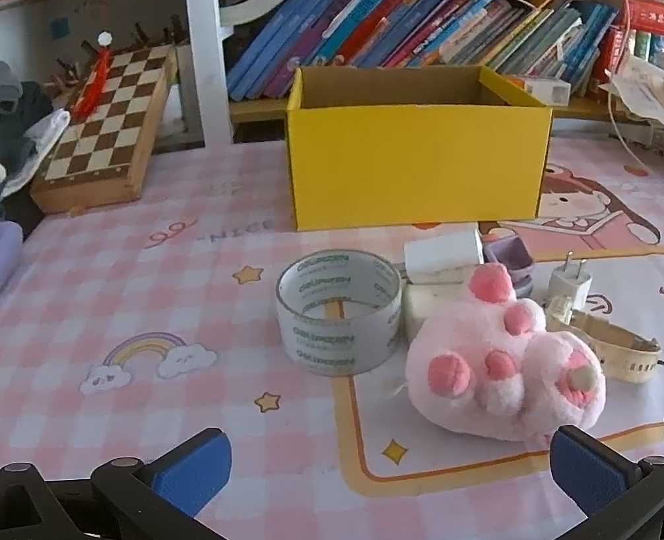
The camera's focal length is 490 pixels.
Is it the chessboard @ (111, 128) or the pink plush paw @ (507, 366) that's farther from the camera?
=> The chessboard sits farther back.
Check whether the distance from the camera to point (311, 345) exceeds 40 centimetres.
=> No.
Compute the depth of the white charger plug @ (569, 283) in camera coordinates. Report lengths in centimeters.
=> 33.0 centimetres from the camera.
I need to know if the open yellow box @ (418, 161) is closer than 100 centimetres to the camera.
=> Yes.
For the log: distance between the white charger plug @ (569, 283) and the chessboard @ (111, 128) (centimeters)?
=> I get 54.9 centimetres.
